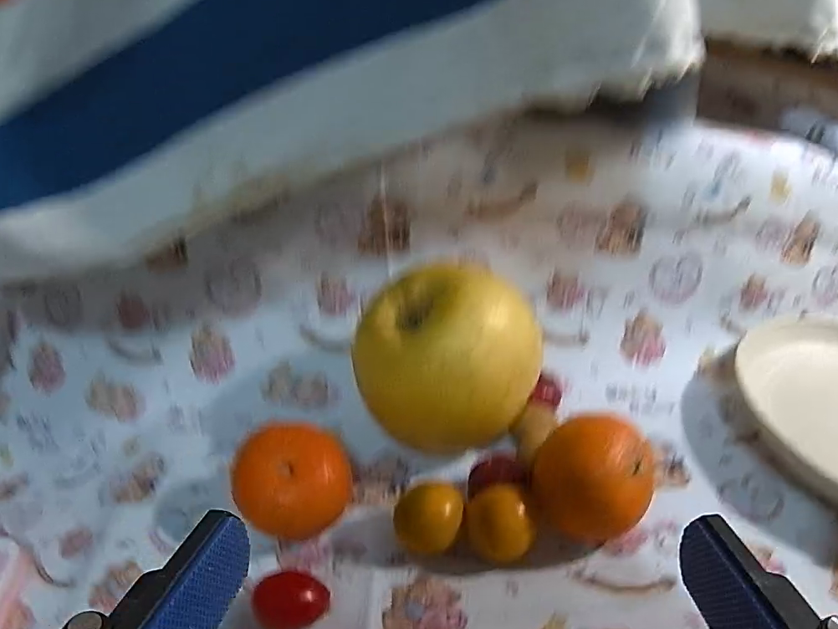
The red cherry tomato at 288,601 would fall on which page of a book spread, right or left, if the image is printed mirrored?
right

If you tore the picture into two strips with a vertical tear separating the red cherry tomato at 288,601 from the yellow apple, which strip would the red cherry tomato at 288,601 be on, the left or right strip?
left

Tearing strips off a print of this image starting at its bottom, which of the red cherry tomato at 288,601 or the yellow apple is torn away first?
the red cherry tomato

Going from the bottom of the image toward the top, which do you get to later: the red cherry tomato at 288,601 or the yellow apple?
the yellow apple

